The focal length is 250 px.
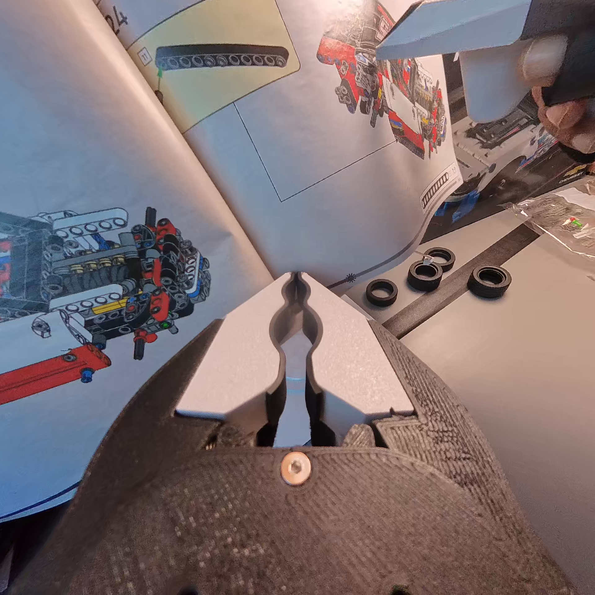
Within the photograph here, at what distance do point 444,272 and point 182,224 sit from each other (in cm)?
37.0

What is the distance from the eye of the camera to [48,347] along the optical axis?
0.11m

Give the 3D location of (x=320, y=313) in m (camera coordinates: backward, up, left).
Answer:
(-0.100, -0.007, -0.009)

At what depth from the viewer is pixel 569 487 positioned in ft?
0.67

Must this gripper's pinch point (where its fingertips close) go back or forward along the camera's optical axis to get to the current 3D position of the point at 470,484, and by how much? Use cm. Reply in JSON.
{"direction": "back", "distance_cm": 10.1}

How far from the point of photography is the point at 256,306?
104 millimetres

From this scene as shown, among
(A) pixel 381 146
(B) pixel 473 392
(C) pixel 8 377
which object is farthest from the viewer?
(B) pixel 473 392

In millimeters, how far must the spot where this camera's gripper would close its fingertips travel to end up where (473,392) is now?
244

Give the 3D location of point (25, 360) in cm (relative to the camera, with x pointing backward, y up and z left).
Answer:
(-10.8, -2.8, 11.8)

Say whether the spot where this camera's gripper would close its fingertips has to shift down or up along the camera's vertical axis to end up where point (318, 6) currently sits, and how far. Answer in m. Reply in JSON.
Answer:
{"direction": "up", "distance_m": 0.130}

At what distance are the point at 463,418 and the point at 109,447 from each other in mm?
85

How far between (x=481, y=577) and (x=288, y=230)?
0.440 ft

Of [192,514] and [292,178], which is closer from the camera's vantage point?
[192,514]

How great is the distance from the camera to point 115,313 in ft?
0.38

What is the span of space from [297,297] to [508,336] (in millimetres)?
298

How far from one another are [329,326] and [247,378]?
0.04 metres

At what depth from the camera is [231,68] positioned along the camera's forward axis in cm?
11.3

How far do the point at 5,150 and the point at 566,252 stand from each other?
0.55m

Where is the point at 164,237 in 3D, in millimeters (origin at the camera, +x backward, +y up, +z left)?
(-114, 27, 61)

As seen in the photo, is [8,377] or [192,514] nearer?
[192,514]

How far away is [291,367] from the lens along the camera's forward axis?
31.0cm

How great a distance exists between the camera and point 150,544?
0.134 feet

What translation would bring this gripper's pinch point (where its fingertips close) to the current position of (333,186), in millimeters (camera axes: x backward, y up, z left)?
(14, 47, -20)

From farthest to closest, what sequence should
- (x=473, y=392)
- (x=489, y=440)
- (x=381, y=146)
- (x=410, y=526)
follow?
1. (x=473, y=392)
2. (x=489, y=440)
3. (x=381, y=146)
4. (x=410, y=526)

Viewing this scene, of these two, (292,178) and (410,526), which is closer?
(410,526)

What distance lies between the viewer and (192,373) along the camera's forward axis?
0.07m

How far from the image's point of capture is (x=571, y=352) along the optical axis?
268 millimetres
